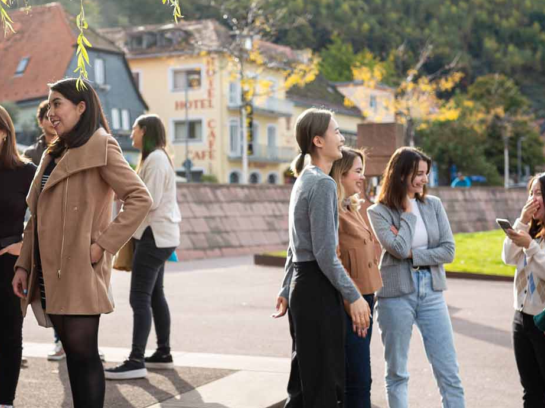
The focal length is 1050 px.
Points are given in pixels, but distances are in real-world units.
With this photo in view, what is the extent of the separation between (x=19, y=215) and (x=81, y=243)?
3.19 feet

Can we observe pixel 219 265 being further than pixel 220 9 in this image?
No

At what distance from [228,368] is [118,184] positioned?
3073 mm

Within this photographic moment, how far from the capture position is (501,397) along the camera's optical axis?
25.4 ft

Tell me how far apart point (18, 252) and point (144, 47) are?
2393 inches

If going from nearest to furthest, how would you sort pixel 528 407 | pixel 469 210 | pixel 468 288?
pixel 528 407 → pixel 468 288 → pixel 469 210

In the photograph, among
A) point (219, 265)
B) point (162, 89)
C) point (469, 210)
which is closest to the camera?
point (219, 265)

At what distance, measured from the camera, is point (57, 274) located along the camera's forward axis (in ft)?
15.3

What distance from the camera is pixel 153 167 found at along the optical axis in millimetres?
7551

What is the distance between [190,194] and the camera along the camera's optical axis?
81.8 feet

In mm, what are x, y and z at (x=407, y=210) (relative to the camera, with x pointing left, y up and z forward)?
(-747, -36, 5877)

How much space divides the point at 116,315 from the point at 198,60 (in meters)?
50.9

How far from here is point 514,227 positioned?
5.50 metres

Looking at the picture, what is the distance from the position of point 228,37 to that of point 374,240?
53177 mm

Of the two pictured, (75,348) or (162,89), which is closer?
(75,348)

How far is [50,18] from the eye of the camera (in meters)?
56.9

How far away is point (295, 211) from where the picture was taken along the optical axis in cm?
494

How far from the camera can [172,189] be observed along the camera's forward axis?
25.1ft

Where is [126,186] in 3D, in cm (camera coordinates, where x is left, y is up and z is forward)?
(67, 8, 475)

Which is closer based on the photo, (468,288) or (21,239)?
(21,239)

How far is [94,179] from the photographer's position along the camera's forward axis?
476 cm

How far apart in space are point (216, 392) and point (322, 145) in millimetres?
2185

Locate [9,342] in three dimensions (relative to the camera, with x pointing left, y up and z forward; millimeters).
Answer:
(1327, -698, 5215)
